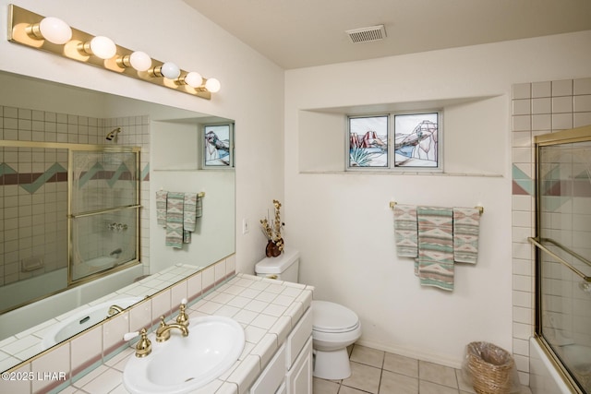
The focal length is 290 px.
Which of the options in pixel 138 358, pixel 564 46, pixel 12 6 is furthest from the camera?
pixel 564 46

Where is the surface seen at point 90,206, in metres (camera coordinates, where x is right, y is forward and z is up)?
(-0.75, 1.08, -0.03)

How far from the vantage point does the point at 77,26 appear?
1009mm

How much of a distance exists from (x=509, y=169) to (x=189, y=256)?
6.76ft

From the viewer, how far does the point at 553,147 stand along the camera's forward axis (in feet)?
5.58

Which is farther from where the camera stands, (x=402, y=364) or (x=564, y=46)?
(x=402, y=364)

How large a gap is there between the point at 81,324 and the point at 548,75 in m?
2.74

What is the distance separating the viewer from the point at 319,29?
68.7 inches

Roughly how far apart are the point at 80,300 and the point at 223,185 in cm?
93

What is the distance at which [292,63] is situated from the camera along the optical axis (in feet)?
7.63

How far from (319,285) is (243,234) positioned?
899mm

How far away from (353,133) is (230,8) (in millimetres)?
1492

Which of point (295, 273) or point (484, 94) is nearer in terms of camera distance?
point (484, 94)

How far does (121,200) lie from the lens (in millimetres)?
1197

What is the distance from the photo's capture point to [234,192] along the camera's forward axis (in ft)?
6.21

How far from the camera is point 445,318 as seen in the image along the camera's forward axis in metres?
2.14

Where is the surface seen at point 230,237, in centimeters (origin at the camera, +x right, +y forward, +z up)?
(-42, 188, -26)

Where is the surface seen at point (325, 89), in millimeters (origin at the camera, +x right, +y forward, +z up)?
(244, 2375, 872)

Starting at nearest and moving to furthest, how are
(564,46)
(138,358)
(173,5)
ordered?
(138,358) < (173,5) < (564,46)

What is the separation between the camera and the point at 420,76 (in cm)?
210

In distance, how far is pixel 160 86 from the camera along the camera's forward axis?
1.34m

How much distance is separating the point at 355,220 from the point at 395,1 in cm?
148

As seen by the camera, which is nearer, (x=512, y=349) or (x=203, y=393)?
(x=203, y=393)
